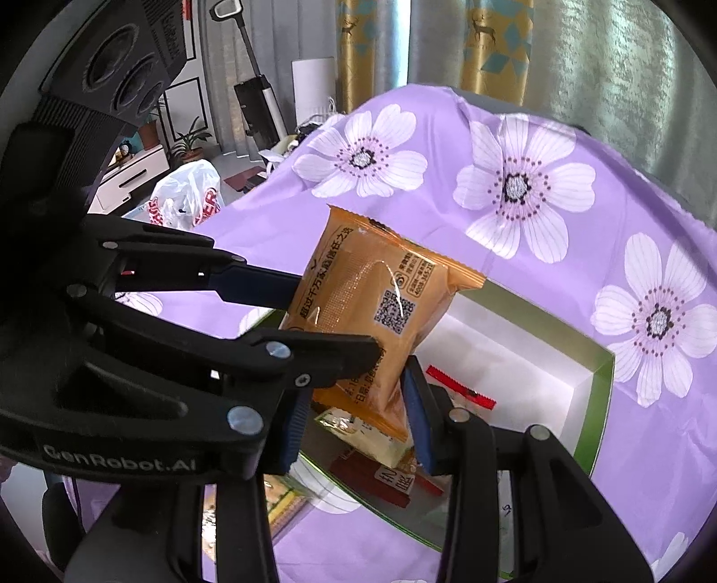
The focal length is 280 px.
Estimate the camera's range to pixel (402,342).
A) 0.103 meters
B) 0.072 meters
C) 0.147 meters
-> A)
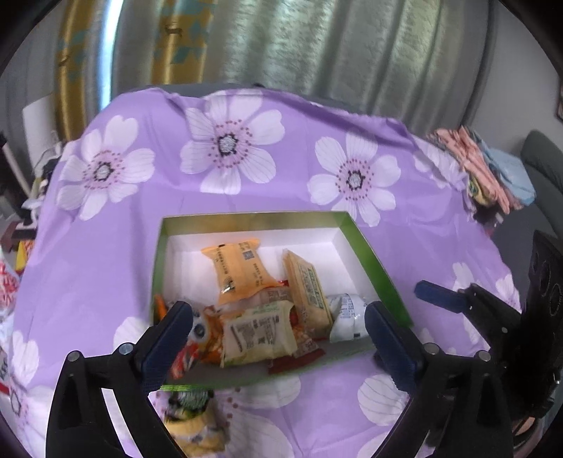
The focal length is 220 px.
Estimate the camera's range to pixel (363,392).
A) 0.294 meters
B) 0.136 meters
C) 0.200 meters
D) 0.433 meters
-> C)
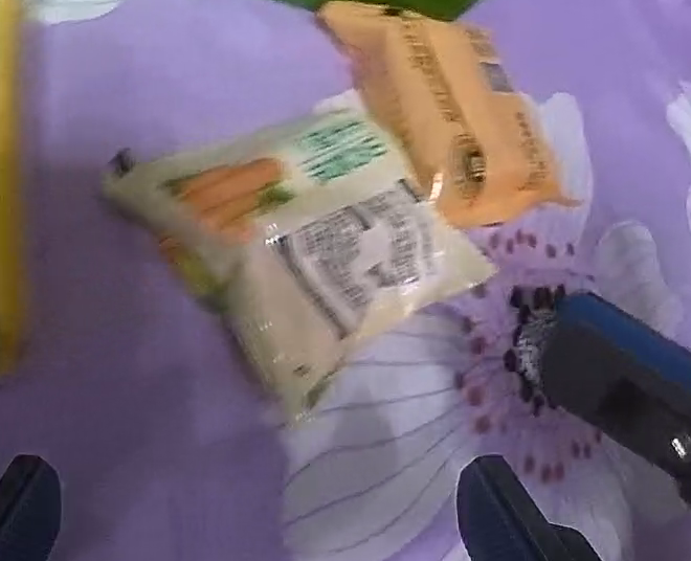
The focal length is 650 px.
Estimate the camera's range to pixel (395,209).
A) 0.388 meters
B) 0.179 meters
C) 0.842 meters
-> B)
